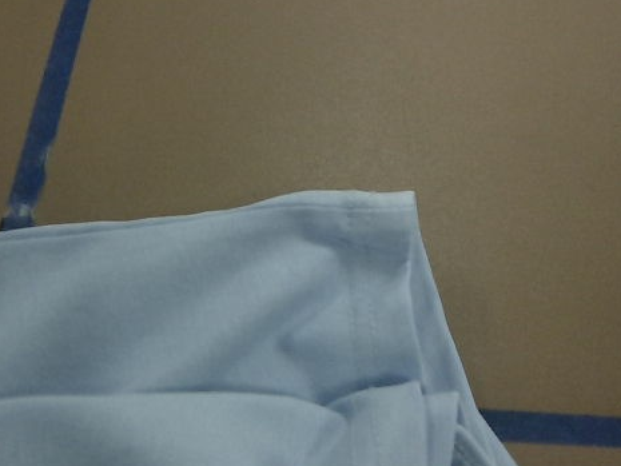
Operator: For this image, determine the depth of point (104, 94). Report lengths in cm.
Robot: 23.6 centimetres.
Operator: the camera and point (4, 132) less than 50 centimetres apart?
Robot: Yes.
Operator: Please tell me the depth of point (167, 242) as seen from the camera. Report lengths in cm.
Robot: 20.0 centimetres.
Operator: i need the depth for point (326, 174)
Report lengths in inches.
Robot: 9.3 inches.
